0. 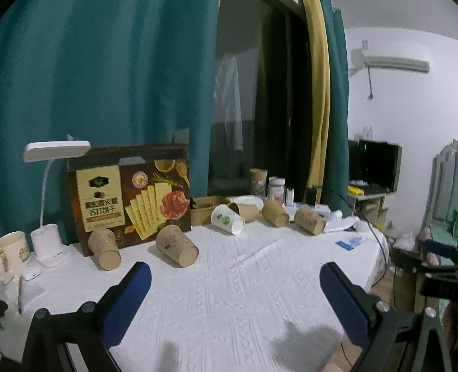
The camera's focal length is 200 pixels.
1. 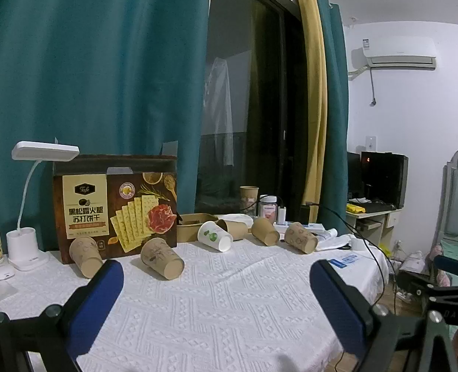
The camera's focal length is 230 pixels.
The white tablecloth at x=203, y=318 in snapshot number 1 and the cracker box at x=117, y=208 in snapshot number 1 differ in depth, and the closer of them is the white tablecloth.
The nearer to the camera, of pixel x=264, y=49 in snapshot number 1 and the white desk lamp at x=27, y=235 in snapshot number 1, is the white desk lamp at x=27, y=235 in snapshot number 1.
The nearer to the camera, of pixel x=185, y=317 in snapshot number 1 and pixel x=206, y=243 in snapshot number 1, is pixel x=185, y=317 in snapshot number 1.
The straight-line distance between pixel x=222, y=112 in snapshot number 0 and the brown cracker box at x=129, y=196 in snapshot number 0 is 128 centimetres.
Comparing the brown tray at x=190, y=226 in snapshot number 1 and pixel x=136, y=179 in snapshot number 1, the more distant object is the brown tray at x=190, y=226 in snapshot number 1.
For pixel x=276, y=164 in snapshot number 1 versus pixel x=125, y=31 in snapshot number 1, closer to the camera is pixel x=125, y=31 in snapshot number 1.
